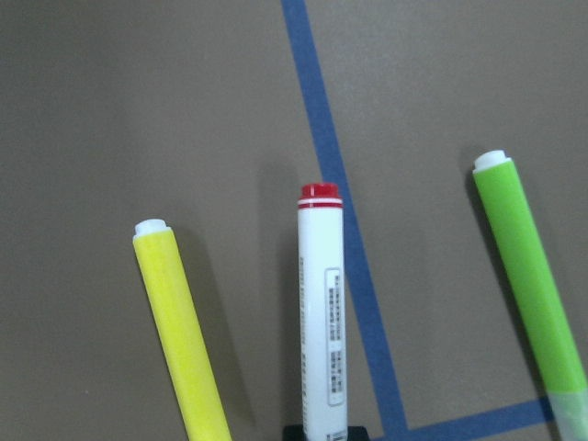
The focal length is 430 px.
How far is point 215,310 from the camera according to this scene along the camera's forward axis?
0.642 feet

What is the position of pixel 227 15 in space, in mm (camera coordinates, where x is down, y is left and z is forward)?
(-99, 32, 204)

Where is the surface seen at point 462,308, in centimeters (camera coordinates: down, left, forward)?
(4.0, -7.9, 19.9)

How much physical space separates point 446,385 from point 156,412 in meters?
0.134

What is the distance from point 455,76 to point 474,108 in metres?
0.018

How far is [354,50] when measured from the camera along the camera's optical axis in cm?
20.6

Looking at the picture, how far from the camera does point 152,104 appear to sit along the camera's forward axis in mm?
201

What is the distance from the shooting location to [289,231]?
19.9 centimetres

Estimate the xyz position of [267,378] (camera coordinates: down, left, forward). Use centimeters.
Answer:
(7.1, 1.2, 19.3)

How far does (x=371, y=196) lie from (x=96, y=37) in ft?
0.495

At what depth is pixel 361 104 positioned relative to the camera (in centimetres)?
20.5

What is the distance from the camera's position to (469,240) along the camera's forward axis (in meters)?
0.201

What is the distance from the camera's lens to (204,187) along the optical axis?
0.656 feet

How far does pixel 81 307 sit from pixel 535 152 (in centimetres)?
22.6

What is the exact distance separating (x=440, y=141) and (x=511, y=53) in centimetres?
5.7

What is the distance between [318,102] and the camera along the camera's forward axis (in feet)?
0.670

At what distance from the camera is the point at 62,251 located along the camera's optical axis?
7.74 inches

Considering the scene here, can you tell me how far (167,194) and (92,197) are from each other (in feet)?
0.114
